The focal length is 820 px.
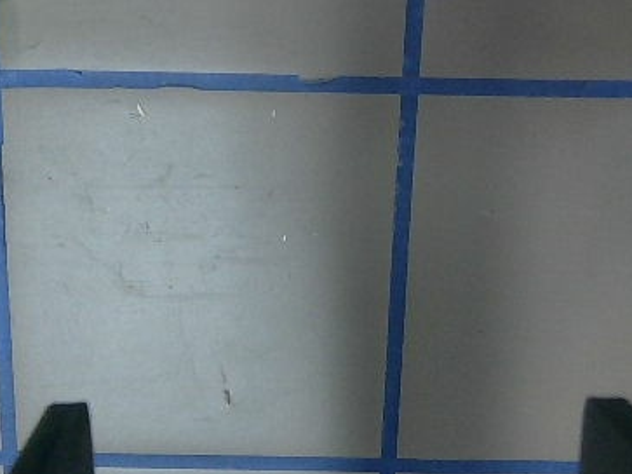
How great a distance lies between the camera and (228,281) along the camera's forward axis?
48.6cm

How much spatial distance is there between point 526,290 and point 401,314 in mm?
76

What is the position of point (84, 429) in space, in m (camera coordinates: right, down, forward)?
(-0.039, 0.032, 0.136)

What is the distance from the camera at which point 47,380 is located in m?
0.497

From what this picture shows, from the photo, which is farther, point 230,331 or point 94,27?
point 230,331

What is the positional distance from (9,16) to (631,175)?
14.40 inches

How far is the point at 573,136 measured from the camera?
1.557 ft

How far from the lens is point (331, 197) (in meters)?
0.477

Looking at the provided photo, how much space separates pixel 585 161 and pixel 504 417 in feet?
0.542

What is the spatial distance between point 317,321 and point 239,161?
0.355 ft

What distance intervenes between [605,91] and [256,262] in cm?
22.2

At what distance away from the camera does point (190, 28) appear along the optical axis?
0.450 m

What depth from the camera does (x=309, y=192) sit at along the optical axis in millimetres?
475

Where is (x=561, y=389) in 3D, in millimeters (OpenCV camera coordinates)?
(151, 94, 513)

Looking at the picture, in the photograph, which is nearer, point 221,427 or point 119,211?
point 119,211

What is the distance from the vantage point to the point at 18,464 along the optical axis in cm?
11.9

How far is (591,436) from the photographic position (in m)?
0.142

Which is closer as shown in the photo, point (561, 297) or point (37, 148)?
point (37, 148)

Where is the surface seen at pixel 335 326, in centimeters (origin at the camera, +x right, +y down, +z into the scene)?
(1.1, 5.4, 49.6)

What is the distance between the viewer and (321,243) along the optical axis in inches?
19.01

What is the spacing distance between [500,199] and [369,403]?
5.83 inches
